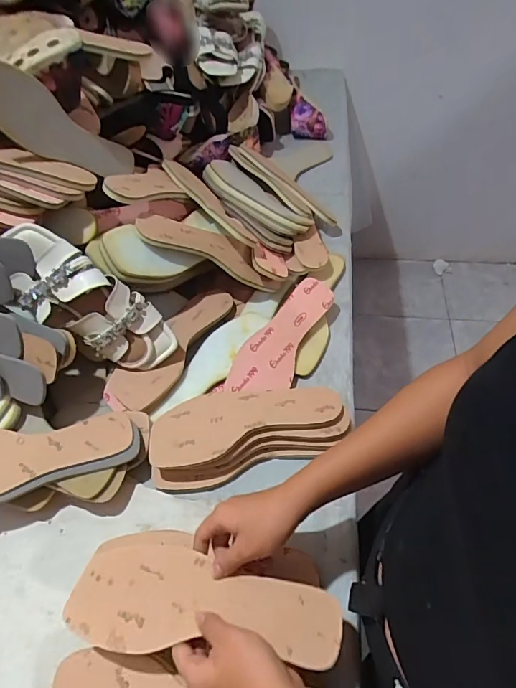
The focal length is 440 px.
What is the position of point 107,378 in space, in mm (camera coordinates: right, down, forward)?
(-215, 48, 633)

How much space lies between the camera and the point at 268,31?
1152 millimetres

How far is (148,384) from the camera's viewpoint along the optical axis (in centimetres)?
60.5

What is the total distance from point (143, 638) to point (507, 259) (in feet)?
6.353

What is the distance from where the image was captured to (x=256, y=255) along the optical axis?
676 mm

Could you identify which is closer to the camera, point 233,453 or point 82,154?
point 233,453

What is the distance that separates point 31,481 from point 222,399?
0.778 ft

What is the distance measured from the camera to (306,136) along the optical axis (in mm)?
1004

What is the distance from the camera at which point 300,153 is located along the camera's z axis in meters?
0.980

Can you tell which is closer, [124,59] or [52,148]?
[52,148]

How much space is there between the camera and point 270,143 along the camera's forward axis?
39.53 inches

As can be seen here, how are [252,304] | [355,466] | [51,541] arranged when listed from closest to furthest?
[355,466] < [51,541] < [252,304]

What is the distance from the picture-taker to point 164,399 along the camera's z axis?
605mm

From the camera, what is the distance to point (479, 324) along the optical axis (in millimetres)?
1598

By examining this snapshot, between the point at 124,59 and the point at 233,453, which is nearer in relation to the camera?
the point at 233,453

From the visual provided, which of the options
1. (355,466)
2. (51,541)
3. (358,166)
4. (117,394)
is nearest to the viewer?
(355,466)

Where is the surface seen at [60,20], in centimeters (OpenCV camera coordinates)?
(-26.8, -44.0, 57.5)

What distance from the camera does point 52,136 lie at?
56.2cm

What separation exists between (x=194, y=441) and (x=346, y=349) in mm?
266

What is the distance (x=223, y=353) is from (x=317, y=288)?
0.590ft

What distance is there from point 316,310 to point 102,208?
358 mm

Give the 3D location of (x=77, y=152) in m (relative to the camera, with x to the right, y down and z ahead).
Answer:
(-0.250, -0.266, 0.597)

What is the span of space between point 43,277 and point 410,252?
156.8 centimetres
